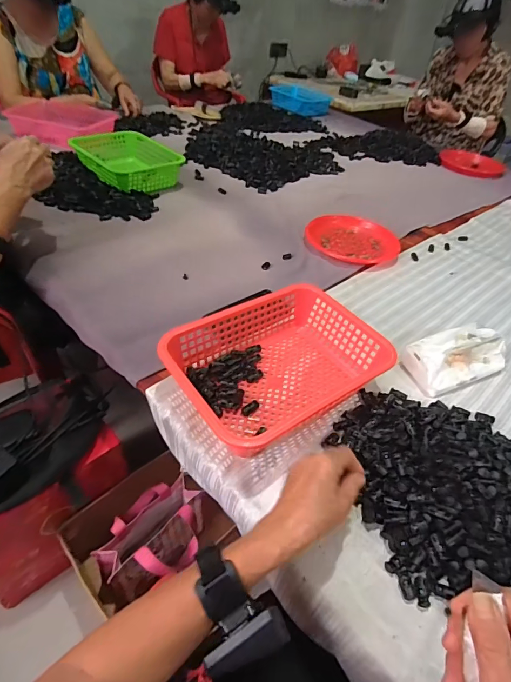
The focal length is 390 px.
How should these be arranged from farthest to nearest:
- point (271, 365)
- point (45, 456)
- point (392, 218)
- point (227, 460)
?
point (392, 218) > point (45, 456) > point (271, 365) > point (227, 460)

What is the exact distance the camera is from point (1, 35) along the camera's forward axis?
1267mm

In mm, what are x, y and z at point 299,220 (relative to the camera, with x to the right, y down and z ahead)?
(110, -299, 973)

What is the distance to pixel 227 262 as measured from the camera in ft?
2.716

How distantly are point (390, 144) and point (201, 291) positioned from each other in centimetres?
114.1

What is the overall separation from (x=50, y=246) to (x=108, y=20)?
163.4 centimetres

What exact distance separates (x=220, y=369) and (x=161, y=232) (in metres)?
0.435

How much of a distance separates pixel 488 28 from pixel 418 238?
102.1 cm

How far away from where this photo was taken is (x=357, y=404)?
0.581 m

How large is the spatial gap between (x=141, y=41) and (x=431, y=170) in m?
1.558

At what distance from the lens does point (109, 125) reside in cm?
121.6

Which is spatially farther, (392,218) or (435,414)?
(392,218)

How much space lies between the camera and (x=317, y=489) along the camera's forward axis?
0.376 metres

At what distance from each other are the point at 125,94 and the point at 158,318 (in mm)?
1140

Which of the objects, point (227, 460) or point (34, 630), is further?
point (34, 630)

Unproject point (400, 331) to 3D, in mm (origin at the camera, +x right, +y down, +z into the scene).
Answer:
(271, -18, 730)

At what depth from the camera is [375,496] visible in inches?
18.48

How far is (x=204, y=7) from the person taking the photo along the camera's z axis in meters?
1.612

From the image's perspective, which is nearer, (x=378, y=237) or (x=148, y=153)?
(x=378, y=237)

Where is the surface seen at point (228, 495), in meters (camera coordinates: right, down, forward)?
(-0.032, 0.189, 0.484)

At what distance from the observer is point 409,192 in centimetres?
121.4

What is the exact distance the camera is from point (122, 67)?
1.947 meters

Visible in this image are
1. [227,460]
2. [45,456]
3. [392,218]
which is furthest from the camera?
[392,218]
